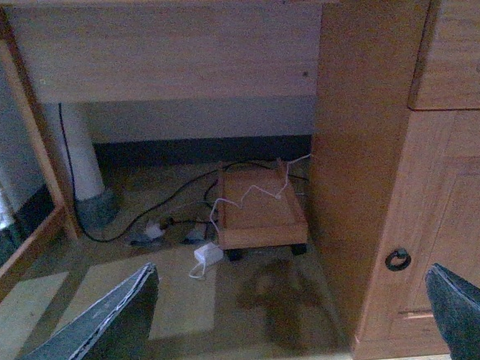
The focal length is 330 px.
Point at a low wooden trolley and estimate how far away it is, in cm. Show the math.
Location: (258, 212)
Endpoints: (216, 210), (298, 200)
Apparent size = √((298 − 216)² + (210 − 200)²) = 83 px
Real size ≈ 25.5 cm
Depth = focal length × real size / apparent size = 330 × 25.5 / 83 = 101.4 cm
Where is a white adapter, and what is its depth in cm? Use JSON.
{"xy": [206, 252], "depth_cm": 91.7}
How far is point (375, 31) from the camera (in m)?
0.477
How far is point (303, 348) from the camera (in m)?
0.688
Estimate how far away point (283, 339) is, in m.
0.705
